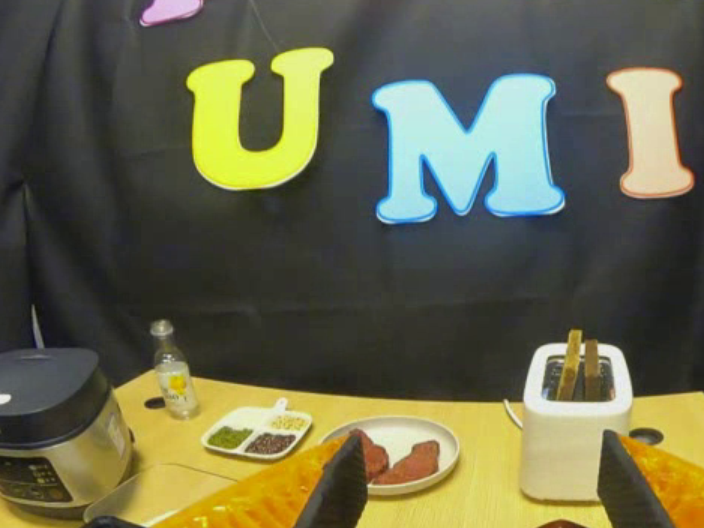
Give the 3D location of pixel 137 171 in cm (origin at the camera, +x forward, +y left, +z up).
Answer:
(102.1, 50.9, 22.4)

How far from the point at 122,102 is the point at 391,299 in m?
0.825

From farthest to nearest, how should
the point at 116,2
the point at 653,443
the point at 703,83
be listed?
the point at 116,2 > the point at 703,83 > the point at 653,443

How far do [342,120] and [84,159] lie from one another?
2.246 ft

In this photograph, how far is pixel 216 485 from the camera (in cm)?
60.3

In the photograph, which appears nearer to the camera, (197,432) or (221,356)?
(197,432)

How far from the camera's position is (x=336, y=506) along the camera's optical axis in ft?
0.378

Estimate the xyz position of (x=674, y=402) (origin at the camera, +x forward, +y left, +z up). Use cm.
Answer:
(61.5, -49.4, -26.6)

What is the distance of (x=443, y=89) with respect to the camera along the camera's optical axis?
0.887 meters

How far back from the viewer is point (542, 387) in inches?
19.84

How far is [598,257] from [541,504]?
21.91 inches

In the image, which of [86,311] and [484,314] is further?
[86,311]

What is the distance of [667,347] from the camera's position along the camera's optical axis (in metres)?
0.794

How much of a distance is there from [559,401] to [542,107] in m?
0.650

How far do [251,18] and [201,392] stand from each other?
90.9cm

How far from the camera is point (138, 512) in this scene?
0.523 metres

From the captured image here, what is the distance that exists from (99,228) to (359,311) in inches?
27.31

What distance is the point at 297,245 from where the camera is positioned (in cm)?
100.1

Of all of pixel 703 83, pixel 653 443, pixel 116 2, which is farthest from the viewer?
pixel 116 2

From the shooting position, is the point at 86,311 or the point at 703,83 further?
the point at 86,311

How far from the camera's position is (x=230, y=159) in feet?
3.250

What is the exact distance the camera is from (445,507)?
0.517 m

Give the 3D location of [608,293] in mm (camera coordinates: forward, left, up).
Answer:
(828, -484, -69)
